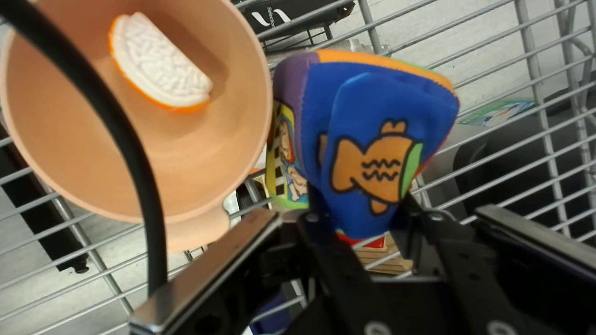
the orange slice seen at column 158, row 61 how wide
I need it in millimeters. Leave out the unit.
30

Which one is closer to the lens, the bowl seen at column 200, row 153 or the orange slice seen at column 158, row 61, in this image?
orange slice

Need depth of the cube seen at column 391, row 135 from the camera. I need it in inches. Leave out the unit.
5.0

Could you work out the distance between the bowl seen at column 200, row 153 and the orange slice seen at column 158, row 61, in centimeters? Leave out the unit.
5.9

